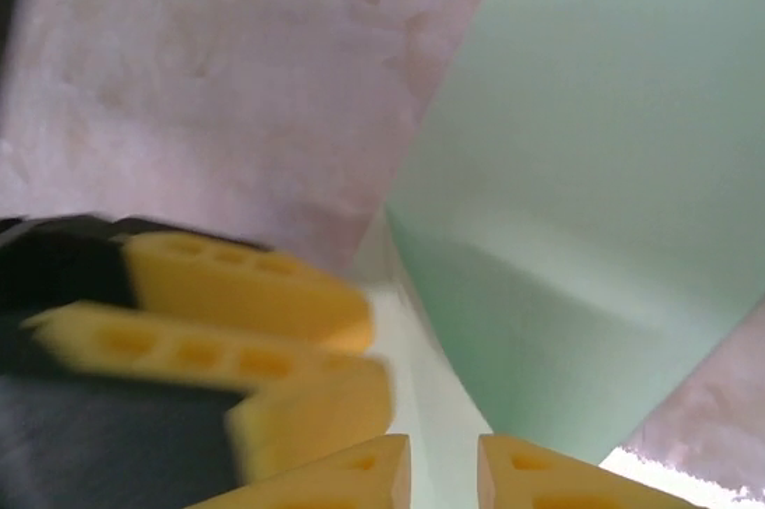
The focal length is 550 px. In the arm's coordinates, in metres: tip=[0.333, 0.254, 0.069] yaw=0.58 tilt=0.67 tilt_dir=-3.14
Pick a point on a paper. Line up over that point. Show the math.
Paper: at (658, 116)
Going straight down, the gripper lands at: (569, 369)
Offset right in the picture: about 0.020 m
Offset up in the picture: about 0.062 m
Picture right, in the arm's axes = (cos(yaw), sin(yaw)) = (cos(0.58), sin(0.58)) = (0.836, 0.548)
Picture up, in the arm's axes = (-sin(yaw), cos(yaw)) = (-0.548, 0.836)
Move = offset right * picture right + offset up * picture up = 0.020 * (0.836, 0.548) + 0.062 * (-0.548, 0.836) = (-0.017, 0.063) m
Target = tip + move = (0.333, 0.254) + (-0.017, 0.063) = (0.316, 0.317) m
Distance to move = sqrt((-0.017)^2 + 0.063^2) = 0.065 m
Lined up already (within 0.02 m)? 0.065 >= 0.02, so no
